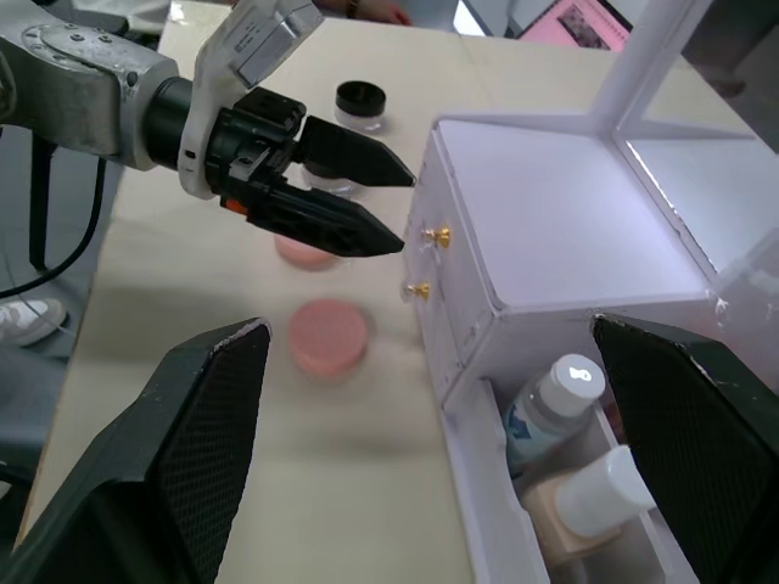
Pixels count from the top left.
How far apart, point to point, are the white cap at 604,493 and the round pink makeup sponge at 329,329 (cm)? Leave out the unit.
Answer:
20.0
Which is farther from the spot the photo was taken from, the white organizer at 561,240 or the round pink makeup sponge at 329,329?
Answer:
round pink makeup sponge
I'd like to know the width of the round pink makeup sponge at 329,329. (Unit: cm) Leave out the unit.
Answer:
5.3
